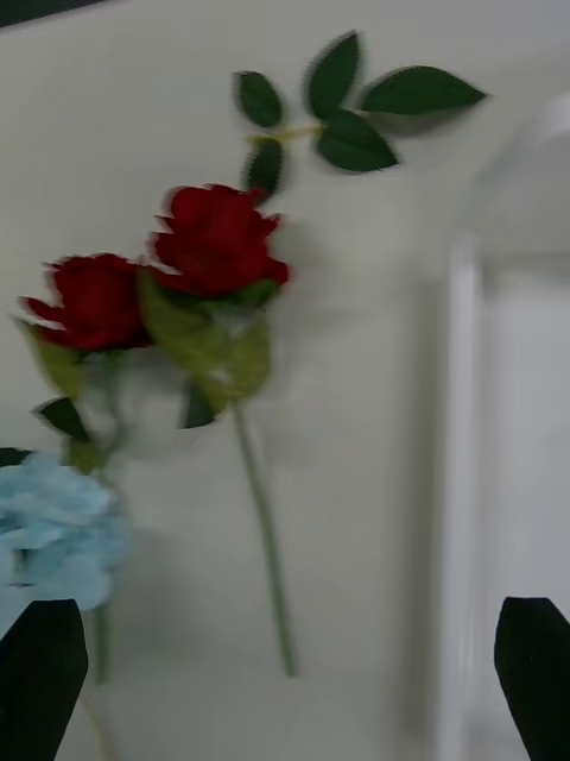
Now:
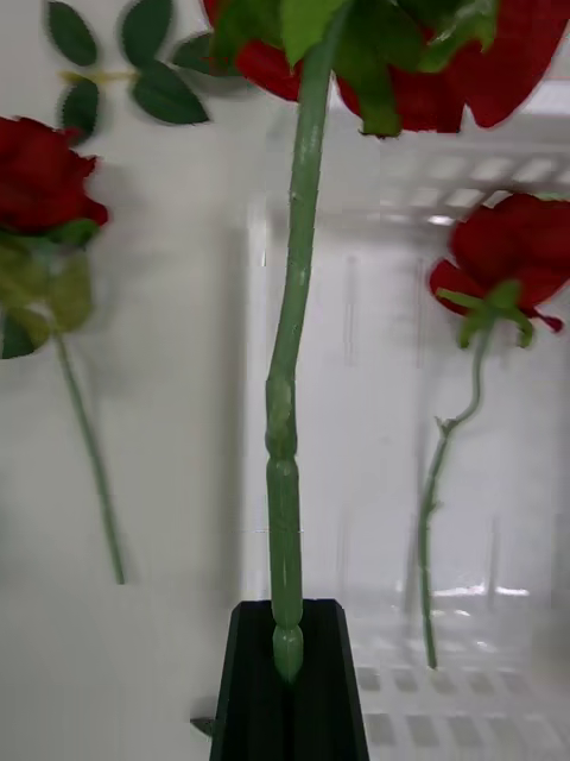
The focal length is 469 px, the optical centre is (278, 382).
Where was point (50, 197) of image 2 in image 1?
[235, 261]
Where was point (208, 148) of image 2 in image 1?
[398, 193]
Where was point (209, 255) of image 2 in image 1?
[398, 310]
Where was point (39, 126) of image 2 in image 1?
[227, 191]
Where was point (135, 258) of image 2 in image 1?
[316, 317]
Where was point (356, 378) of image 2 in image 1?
out of view
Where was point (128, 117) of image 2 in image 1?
[312, 170]
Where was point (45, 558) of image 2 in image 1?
[212, 633]
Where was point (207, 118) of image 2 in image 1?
[396, 161]
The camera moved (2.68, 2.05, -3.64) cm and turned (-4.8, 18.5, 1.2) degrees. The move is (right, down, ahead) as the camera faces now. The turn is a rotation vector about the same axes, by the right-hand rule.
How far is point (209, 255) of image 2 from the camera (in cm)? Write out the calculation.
In image 1: (398, 310)
Lens distortion: small
With the camera's turn undone = (398, 310) rotated by (4.8, -18.5, -1.2) degrees = (243, 271)
Shift in x = 243 − 209 = 34 px
Pixels from centre = 243 − 278 = -35 px
Depth = (focal length × move right − pixels from centre × move ahead) / shift = (469 × 2.68 − (-35) × (-3.64)) / 34 = (1256.92 − 127.4) / 34 = 1129.52 / 34 = 33.2 cm
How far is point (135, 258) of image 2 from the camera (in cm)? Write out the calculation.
In image 1: (316, 317)
Lens distortion: small
With the camera's turn undone = (316, 317) rotated by (4.8, -18.5, -1.2) degrees = (160, 275)
Shift in x = 160 − 135 = 25 px
Pixels from centre = 160 − 278 = -118 px
Depth = (focal length × move right − pixels from centre × move ahead) / shift = (469 × 2.68 − (-118) × (-3.64)) / 25 = (1256.92 − 429.52) / 25 = 827.4 / 25 = 33.1 cm
